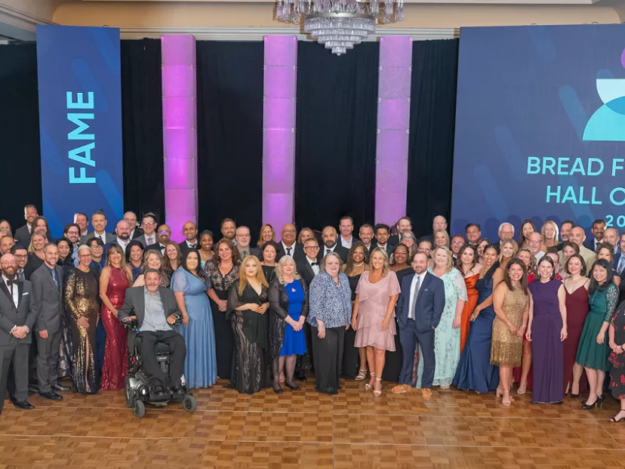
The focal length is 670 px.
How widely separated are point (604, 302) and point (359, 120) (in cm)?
518

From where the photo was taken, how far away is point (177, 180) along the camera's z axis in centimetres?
999

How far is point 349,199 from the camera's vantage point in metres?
10.4

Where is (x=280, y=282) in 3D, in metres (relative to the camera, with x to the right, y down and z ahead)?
(-0.30, 0.44, 6.20)

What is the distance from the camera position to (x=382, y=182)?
10.0m

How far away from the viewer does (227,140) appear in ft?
33.7

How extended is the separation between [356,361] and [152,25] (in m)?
6.48

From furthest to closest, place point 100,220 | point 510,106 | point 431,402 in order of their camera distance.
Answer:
point 510,106 → point 100,220 → point 431,402

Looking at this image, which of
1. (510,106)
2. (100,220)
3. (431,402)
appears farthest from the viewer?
(510,106)

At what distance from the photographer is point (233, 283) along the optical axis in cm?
619

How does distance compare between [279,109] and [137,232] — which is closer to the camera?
[137,232]

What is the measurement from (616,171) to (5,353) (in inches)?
300

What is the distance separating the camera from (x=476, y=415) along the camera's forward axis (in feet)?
19.5

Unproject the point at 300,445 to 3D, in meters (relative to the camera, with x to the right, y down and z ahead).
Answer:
(-0.10, 1.67, 5.34)

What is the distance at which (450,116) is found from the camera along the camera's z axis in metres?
9.99

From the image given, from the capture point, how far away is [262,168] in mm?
10300

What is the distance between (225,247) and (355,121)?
449cm

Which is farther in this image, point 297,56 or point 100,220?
point 297,56

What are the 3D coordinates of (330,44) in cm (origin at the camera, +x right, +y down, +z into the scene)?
(22, -228, 806)

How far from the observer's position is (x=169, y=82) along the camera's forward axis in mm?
9843

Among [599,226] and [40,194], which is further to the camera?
[40,194]

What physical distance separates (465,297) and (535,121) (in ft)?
12.8

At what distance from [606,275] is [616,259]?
1.42 meters
